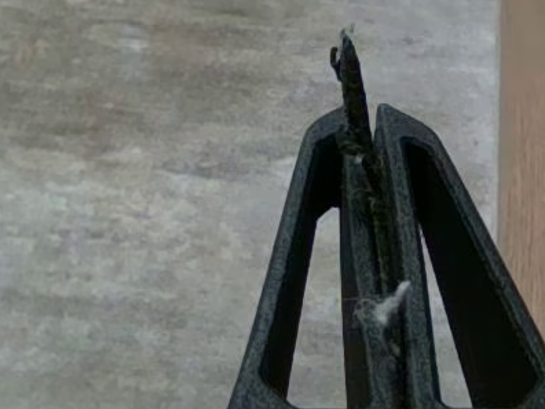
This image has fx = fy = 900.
the surface at (114,351) camera range: 1.3 m
range to the surface at (514,181): 1.5 m
the surface at (215,380) depth: 1.3 m
distance camera to the surface at (114,167): 1.5 m
the surface at (226,361) camera depth: 1.3 m
estimated depth of the surface at (146,205): 1.5 m
